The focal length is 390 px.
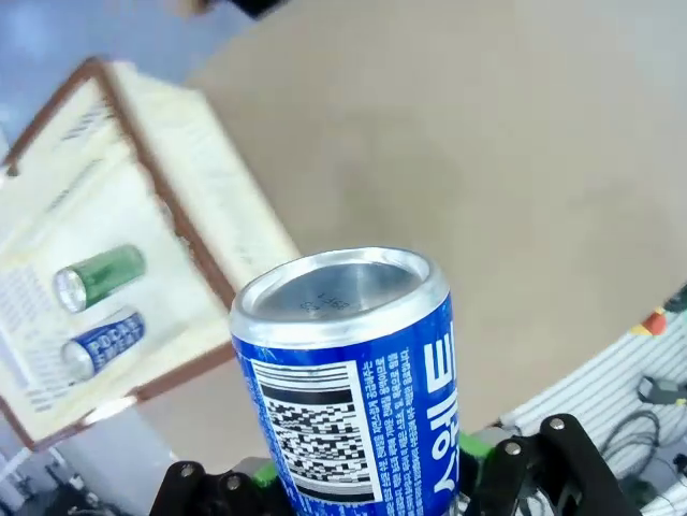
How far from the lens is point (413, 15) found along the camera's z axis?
1.241 feet

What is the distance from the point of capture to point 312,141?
1.371 ft

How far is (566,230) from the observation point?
1.482ft

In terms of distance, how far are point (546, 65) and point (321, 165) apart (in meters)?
0.317

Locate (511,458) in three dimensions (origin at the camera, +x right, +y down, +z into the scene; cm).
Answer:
(4.7, 5.1, 8.8)

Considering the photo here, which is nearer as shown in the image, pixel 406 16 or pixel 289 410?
pixel 289 410

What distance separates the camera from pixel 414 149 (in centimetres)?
42.2

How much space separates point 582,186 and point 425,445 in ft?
1.604

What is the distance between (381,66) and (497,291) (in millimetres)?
310

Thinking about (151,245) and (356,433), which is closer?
(356,433)

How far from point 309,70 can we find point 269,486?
410 mm

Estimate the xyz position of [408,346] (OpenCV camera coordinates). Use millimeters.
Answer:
(15, 17, 78)

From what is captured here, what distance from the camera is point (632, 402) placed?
2.141 feet

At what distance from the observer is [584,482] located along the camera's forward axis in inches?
2.84

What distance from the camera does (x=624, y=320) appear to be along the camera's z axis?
1.575ft

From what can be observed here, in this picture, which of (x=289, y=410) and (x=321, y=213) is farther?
(x=321, y=213)

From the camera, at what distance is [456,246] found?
45.3 cm

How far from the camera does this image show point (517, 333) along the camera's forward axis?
1.597ft

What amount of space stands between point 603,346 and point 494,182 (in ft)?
1.055

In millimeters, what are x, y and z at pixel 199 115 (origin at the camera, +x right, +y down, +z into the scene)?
(-154, -170, 398)

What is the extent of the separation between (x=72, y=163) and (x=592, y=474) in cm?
55.5
